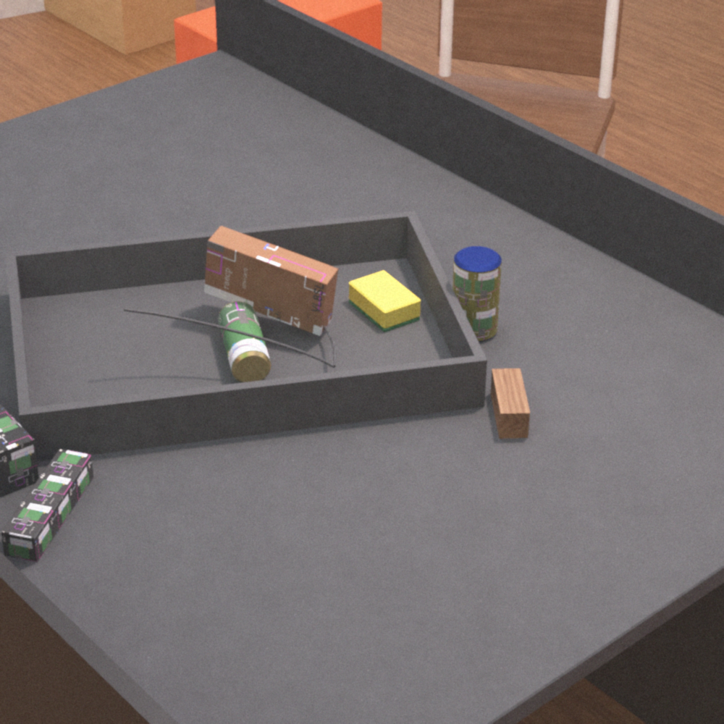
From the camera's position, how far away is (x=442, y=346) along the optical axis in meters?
2.37

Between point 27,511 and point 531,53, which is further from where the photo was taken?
point 531,53

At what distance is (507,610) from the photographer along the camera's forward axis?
1.93 metres

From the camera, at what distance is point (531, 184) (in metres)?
2.66

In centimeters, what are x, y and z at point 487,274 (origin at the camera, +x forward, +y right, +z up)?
(231.8, 17.1, 12.0)

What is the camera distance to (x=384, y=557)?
6.588 ft

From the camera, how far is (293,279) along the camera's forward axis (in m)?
2.32

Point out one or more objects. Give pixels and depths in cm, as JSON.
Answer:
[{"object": "box", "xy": [270, 279], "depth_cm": 233.6}, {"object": "can", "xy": [478, 288], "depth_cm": 232.8}]

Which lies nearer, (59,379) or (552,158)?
(59,379)

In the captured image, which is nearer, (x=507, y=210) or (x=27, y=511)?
(x=27, y=511)

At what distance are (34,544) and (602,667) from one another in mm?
1326

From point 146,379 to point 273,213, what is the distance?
1.584 ft

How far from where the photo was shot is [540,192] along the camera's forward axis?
8.686 ft

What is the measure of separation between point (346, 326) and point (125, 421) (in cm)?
40.1

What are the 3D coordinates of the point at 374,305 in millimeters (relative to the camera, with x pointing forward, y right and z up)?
(2395, 18, 79)

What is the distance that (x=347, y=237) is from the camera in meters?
2.52

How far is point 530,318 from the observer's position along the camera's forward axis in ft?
7.99

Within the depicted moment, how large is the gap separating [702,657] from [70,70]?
306.0 centimetres
